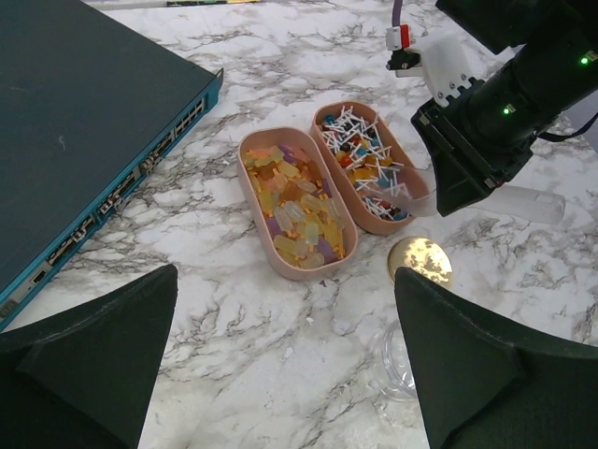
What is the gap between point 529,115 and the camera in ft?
0.913

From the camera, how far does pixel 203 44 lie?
21.81 inches

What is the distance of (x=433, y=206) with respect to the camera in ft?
1.368

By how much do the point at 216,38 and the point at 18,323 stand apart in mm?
465

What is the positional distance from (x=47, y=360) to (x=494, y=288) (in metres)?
0.510

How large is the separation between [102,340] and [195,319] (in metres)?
0.299

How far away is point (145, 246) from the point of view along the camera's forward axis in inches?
15.73

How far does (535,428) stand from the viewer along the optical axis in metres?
0.064

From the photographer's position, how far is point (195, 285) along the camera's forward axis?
394 mm

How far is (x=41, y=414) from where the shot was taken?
0.235 ft

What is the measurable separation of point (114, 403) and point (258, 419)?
0.287 metres

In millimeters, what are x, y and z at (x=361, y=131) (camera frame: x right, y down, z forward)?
(82, -135, 508)

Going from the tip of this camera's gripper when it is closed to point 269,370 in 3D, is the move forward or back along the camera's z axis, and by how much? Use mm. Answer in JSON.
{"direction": "forward", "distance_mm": 224}

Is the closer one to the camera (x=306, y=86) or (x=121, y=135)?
(x=121, y=135)

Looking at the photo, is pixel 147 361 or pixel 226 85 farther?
pixel 226 85

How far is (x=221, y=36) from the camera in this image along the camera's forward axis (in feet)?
1.874

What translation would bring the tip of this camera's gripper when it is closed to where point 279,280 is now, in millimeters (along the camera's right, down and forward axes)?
(-19, 39, 268)

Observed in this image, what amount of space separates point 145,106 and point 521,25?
380mm

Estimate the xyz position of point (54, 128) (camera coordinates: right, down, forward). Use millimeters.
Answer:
(-266, -108, 389)

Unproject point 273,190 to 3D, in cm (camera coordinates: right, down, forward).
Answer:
(-3.4, -4.6, 43.5)

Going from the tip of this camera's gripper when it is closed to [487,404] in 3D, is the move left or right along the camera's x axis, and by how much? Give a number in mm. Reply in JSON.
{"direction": "right", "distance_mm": 46}

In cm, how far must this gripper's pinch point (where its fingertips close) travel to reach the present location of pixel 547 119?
25.8

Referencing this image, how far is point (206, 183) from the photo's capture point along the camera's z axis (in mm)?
450

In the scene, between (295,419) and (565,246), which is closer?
(295,419)

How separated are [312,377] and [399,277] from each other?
27.4 centimetres

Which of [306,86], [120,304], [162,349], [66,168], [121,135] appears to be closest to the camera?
[120,304]

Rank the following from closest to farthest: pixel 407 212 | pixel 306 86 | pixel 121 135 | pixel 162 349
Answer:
pixel 162 349 → pixel 121 135 → pixel 407 212 → pixel 306 86
